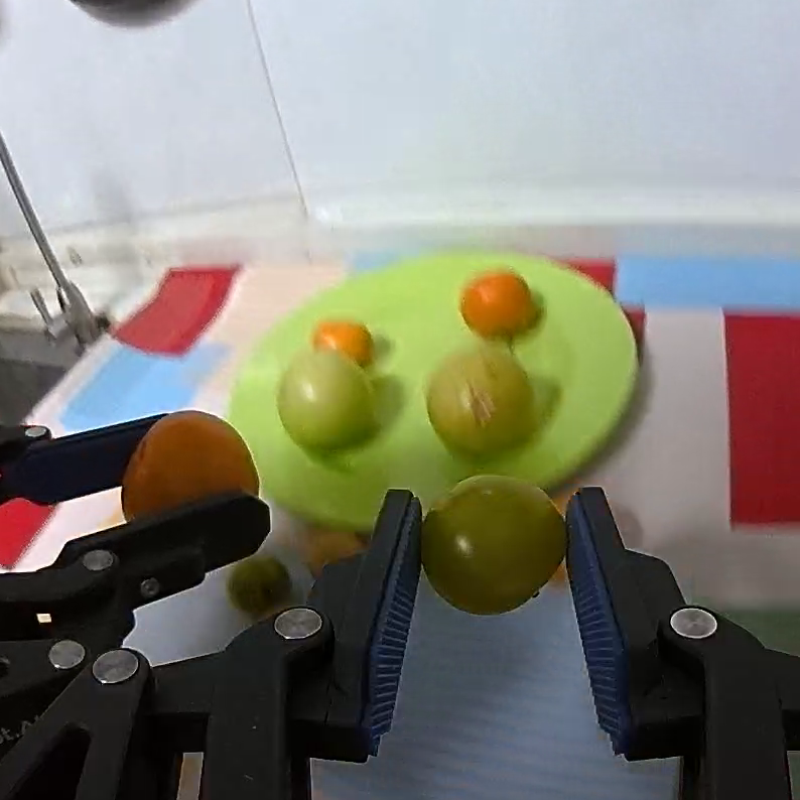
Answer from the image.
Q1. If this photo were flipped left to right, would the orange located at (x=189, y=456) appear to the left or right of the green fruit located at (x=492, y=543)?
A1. right

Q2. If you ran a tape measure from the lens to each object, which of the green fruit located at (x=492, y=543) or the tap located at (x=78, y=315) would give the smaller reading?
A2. the green fruit

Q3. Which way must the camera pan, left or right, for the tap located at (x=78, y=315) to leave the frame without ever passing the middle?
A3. right

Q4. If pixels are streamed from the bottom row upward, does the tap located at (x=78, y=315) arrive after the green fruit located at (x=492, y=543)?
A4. yes

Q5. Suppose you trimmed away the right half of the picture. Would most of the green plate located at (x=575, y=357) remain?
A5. no

